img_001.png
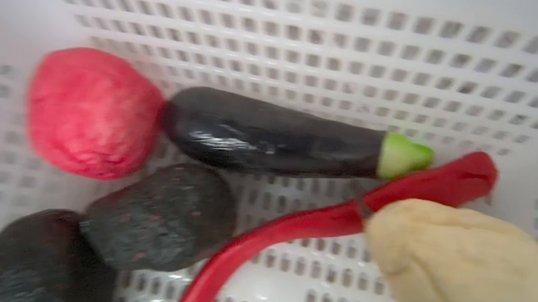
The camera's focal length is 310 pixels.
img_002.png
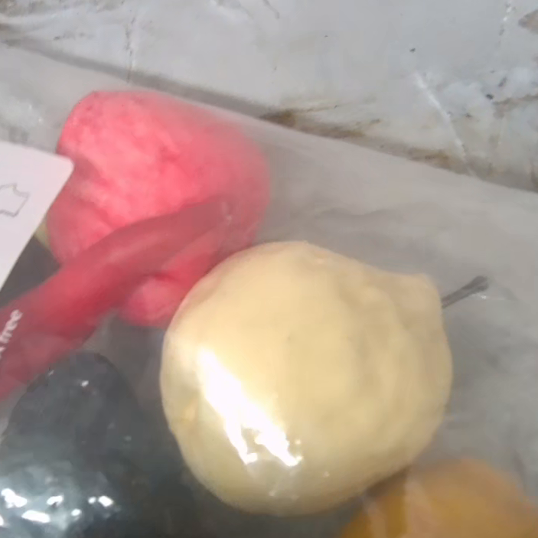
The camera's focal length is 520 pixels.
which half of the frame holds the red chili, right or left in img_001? right
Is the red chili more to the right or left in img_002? left
